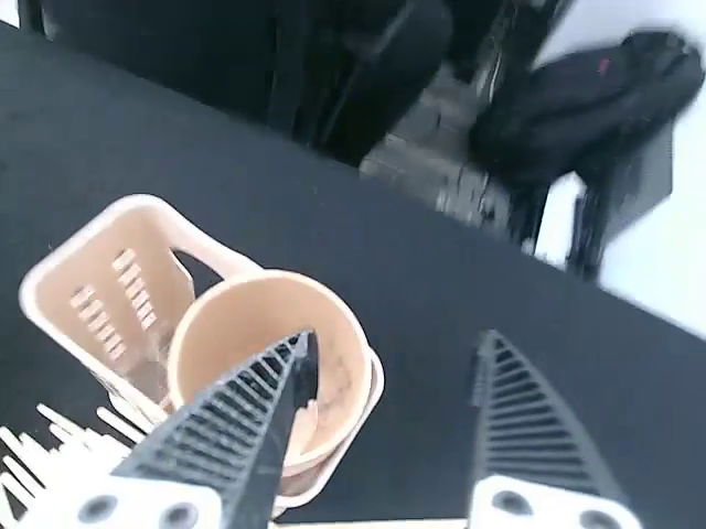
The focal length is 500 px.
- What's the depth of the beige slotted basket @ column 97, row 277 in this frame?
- 10.4 in.
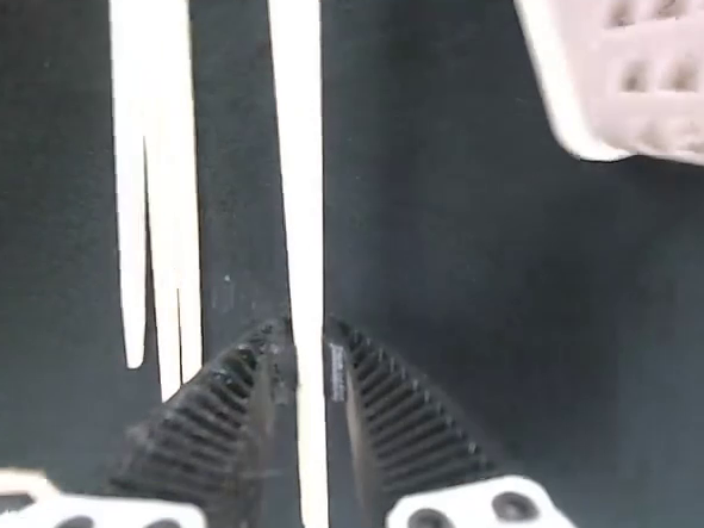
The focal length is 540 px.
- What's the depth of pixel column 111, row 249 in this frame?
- 6.1 in.
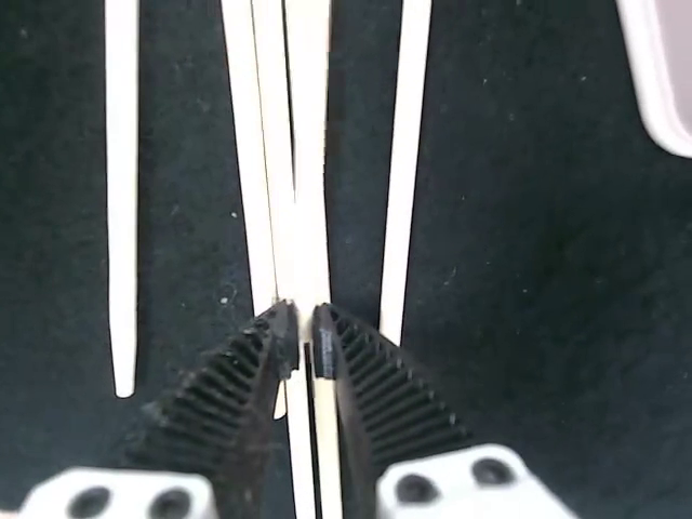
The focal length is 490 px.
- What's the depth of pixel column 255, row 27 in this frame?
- 4.2 in.
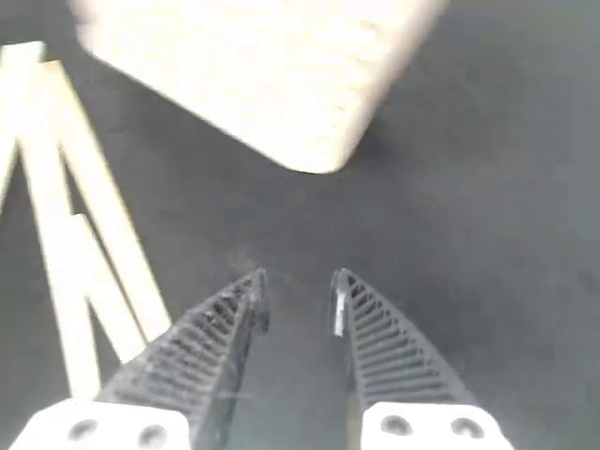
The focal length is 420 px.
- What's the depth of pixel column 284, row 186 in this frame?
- 8.7 in.
